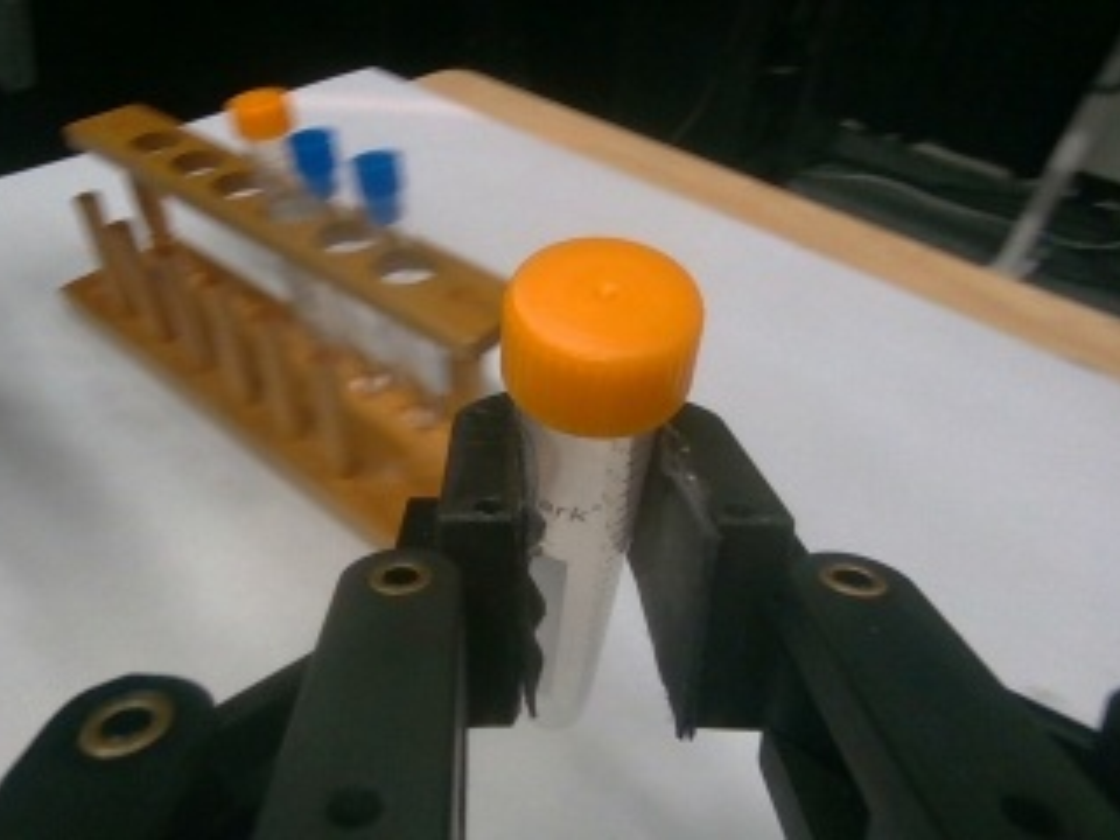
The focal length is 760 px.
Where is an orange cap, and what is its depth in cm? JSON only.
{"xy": [600, 334], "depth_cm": 6.1}
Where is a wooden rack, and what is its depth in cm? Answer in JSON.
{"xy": [292, 264], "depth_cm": 27.3}
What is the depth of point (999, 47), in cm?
177.7
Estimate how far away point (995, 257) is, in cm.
163.7
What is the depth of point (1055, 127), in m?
1.79
